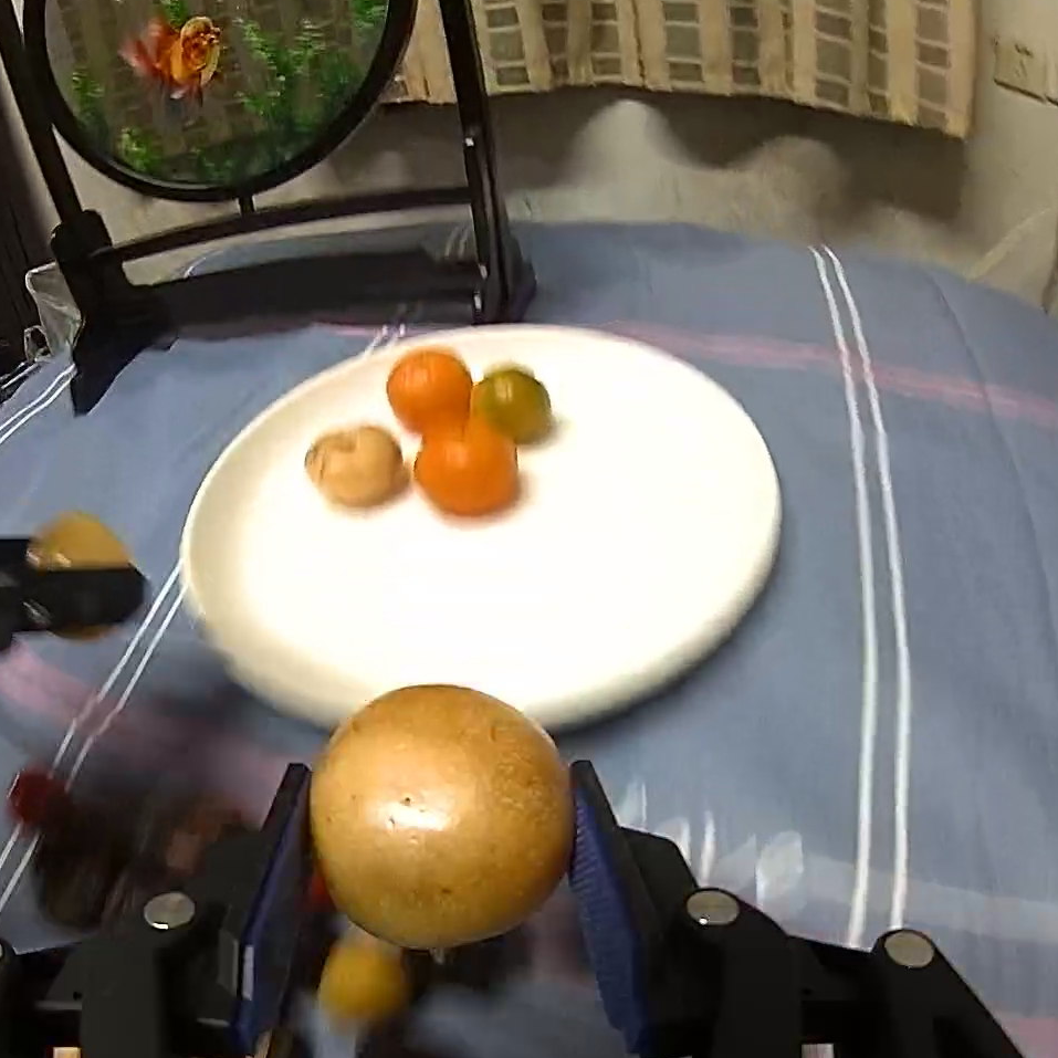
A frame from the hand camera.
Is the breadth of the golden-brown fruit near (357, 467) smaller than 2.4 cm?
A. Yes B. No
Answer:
B. No
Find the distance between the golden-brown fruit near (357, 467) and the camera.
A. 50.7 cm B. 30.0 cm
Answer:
B. 30.0 cm
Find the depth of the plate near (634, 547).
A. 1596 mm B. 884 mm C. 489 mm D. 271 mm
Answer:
D. 271 mm
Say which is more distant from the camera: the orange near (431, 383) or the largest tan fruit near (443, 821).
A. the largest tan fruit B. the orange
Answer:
B. the orange
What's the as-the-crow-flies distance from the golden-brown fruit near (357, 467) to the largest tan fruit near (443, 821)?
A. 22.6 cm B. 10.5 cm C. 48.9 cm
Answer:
A. 22.6 cm
